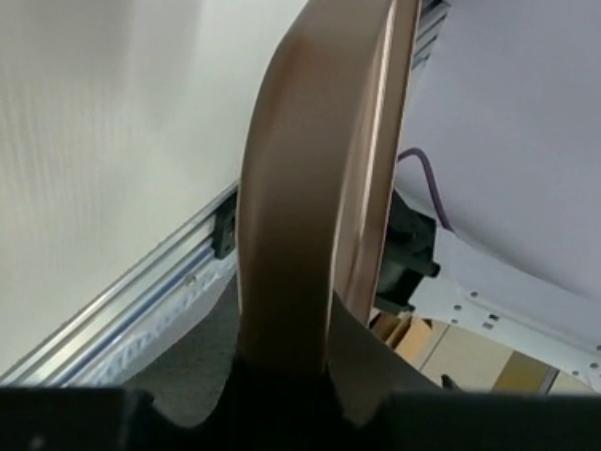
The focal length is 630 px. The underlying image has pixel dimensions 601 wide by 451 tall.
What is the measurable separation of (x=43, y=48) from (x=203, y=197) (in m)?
0.231

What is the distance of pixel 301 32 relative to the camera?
83mm

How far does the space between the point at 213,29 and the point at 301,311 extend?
27.8cm

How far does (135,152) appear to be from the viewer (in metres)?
0.337

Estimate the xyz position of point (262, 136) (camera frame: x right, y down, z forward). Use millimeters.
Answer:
(-5, -11, 76)

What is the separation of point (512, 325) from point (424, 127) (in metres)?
0.397

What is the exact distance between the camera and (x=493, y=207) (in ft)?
2.816

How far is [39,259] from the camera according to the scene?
32.2 centimetres

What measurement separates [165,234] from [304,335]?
1.222 feet

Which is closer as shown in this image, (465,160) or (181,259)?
(181,259)

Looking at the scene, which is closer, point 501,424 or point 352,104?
point 501,424

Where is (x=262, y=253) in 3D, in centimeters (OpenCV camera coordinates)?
(-0.5, 0.3, 7.6)

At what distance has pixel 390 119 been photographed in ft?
0.841

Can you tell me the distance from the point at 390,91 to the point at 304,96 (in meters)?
0.176

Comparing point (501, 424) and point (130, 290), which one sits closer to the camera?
point (501, 424)

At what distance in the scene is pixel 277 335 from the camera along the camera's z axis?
0.081 metres

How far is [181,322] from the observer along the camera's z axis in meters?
0.580

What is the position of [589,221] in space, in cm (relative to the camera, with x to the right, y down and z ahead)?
(36.0, -0.6, 78.6)

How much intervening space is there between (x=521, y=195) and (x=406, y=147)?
0.168 metres

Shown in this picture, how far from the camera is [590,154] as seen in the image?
0.731 m

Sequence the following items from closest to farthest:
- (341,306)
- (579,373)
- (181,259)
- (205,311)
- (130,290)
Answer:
1. (341,306)
2. (130,290)
3. (181,259)
4. (579,373)
5. (205,311)

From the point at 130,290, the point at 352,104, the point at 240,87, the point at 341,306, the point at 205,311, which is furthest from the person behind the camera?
the point at 205,311

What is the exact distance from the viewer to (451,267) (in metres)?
0.507
